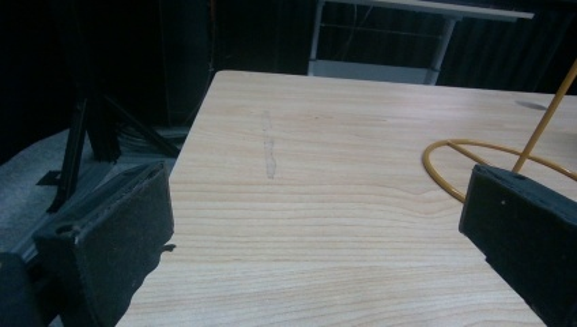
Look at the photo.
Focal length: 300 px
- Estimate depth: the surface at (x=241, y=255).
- 0.176 m
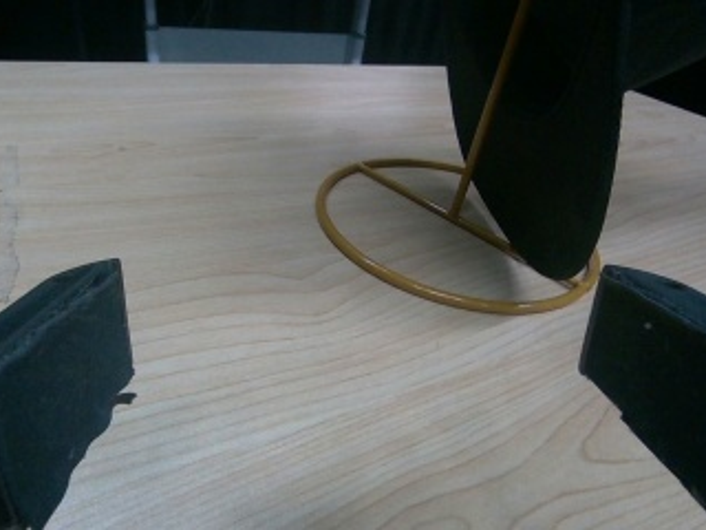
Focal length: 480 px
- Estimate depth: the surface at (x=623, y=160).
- 0.429 m
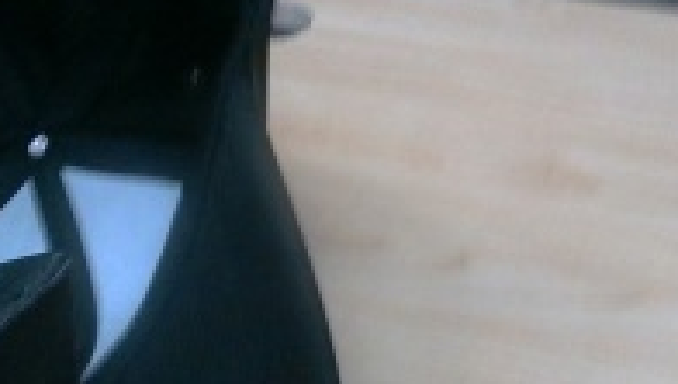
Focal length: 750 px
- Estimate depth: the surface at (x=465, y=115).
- 0.370 m
